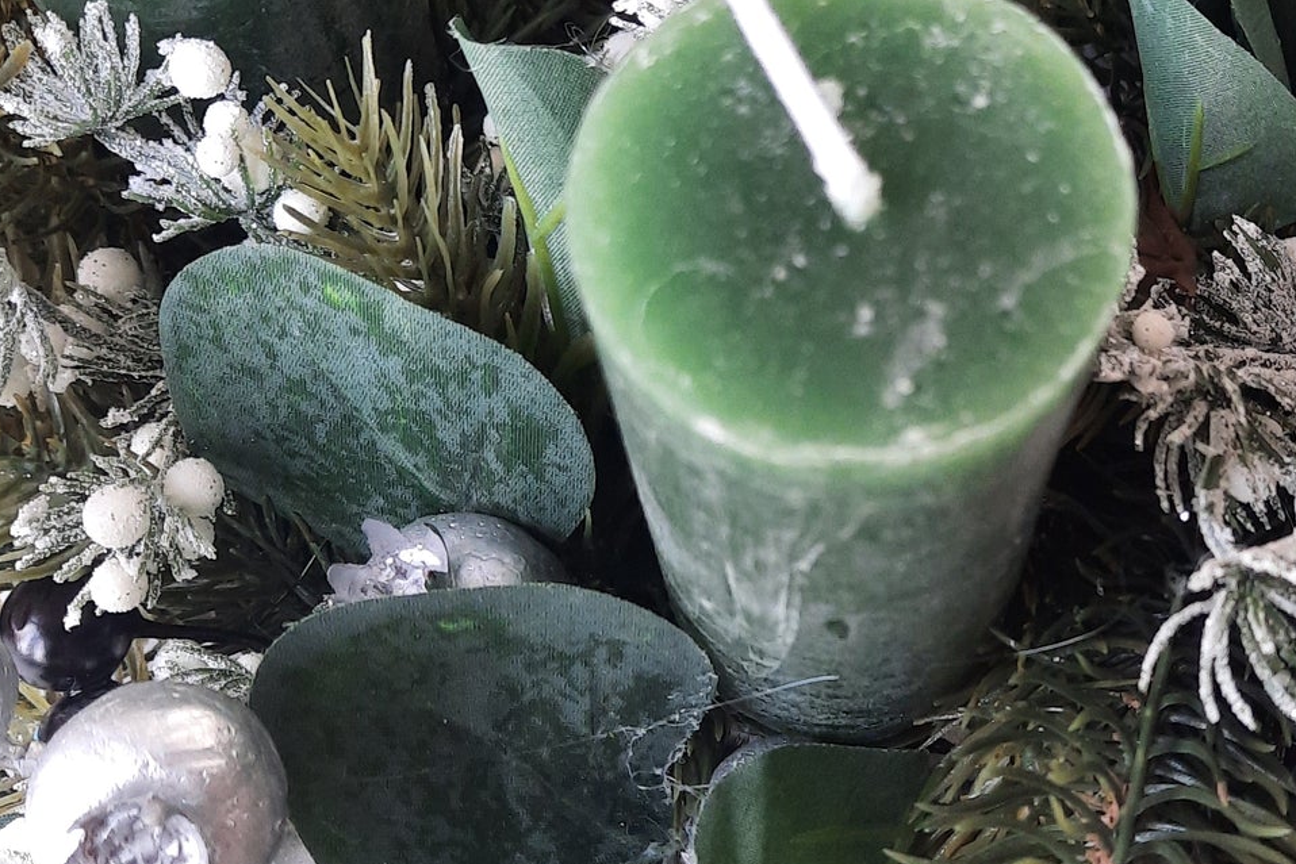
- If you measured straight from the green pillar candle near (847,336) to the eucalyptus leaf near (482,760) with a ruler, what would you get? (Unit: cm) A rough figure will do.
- around 9 cm
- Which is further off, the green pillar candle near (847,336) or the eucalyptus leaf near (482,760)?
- the eucalyptus leaf
